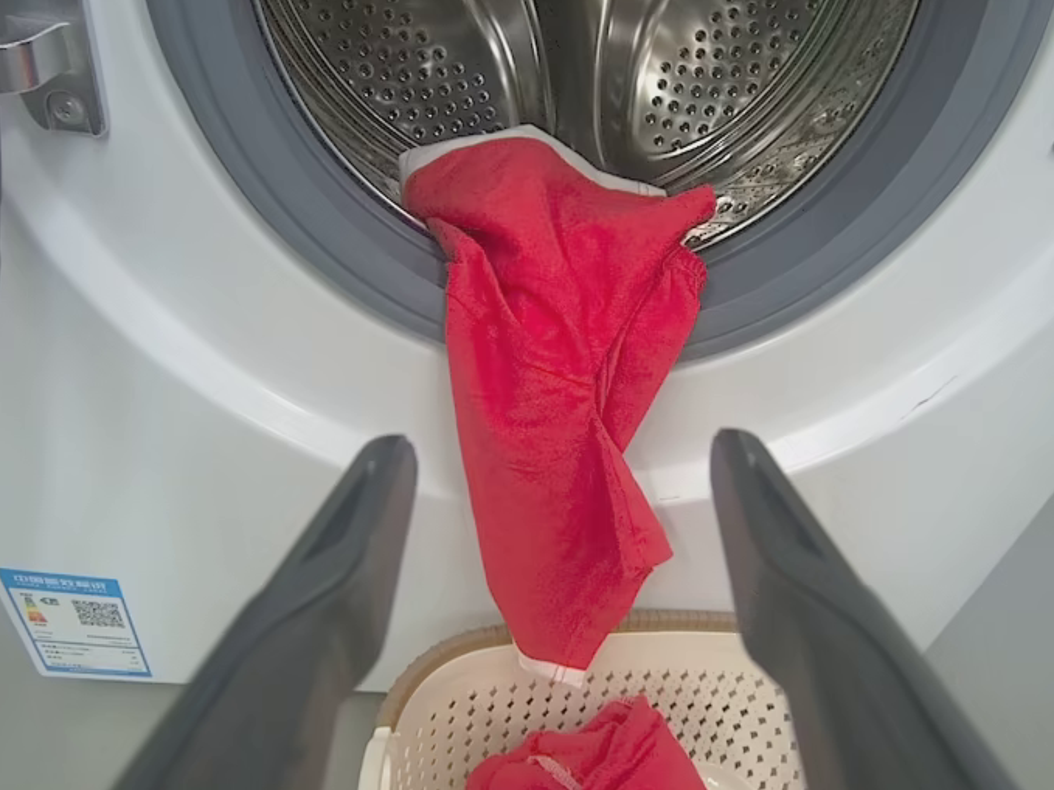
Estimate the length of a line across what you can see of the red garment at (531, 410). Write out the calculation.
Actual size ≈ 23.5 cm
Edge pixels: (504, 619), (564, 161)
Size in the image = sqrt((564 - 504)^2 + (619 - 161)^2) = 462 px
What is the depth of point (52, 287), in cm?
30.0
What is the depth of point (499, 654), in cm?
42.1
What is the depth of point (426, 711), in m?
0.404
